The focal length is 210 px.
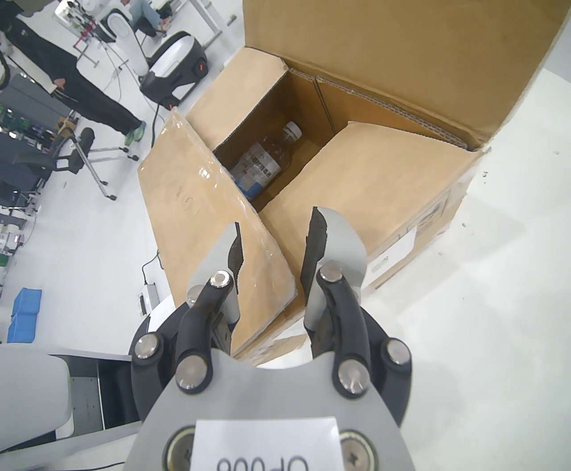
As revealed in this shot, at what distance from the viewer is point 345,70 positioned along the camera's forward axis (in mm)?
160

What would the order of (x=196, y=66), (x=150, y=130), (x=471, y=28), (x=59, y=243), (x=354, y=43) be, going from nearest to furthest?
(x=471, y=28) < (x=354, y=43) < (x=196, y=66) < (x=150, y=130) < (x=59, y=243)

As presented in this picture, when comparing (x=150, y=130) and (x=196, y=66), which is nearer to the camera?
(x=196, y=66)

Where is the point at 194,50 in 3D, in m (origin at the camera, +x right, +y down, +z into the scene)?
(-0.716, -1.532, 1.765)

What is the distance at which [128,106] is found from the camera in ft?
8.724

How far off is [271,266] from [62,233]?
3.826 meters

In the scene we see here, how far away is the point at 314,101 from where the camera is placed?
8.97 inches

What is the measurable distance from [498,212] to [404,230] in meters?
0.177

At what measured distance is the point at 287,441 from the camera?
47mm

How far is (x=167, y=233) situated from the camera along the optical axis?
8.94 inches

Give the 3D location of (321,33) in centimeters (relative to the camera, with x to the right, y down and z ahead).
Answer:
(3.6, -15.7, 16.4)

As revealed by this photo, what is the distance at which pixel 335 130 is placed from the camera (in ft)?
0.794

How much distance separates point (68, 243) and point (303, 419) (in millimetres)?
3547

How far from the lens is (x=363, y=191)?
148mm

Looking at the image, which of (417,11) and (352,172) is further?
(352,172)

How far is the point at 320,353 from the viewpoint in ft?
0.245

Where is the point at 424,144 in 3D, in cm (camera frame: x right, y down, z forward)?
(9.2, -5.2, 12.9)

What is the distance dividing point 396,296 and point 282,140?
277 mm

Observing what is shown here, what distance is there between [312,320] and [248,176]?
11.45 inches

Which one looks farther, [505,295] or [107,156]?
[107,156]

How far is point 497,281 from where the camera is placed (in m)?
0.196

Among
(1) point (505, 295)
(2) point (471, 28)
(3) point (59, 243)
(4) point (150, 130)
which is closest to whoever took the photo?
(2) point (471, 28)

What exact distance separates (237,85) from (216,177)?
12.8 cm
